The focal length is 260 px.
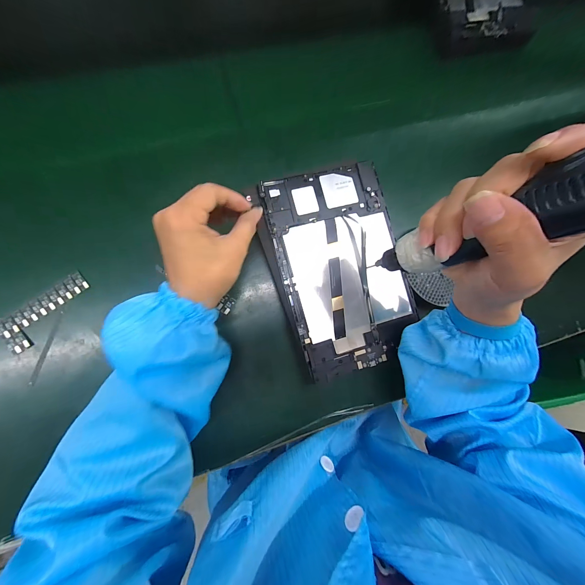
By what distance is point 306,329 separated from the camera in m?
0.30

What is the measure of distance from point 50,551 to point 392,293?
444mm

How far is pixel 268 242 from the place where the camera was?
30.3 cm

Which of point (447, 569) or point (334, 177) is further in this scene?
point (334, 177)

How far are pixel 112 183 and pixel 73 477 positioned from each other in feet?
0.96

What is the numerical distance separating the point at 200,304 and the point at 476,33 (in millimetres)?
537

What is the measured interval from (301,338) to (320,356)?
2.9 cm

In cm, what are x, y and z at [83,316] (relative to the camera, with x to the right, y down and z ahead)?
(-23.4, 2.7, 29.1)

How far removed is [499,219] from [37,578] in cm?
33.9

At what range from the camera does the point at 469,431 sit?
11.03 inches

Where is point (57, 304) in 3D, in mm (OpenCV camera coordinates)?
(-259, 13, 287)

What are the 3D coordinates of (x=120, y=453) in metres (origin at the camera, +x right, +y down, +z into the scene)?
(-0.137, 0.129, 0.208)

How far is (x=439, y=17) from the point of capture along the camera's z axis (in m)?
0.37

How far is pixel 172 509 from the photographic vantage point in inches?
8.85

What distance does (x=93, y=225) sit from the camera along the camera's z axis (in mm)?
290

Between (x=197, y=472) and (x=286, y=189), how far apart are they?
13.10 inches

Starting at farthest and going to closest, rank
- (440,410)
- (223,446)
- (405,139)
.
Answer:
1. (405,139)
2. (223,446)
3. (440,410)

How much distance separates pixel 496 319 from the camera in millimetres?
202

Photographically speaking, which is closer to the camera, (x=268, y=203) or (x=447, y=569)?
(x=447, y=569)

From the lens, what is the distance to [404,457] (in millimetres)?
309

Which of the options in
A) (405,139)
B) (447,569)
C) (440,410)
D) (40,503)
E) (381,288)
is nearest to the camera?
(447,569)

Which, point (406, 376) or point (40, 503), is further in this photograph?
point (406, 376)

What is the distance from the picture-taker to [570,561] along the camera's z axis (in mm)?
185
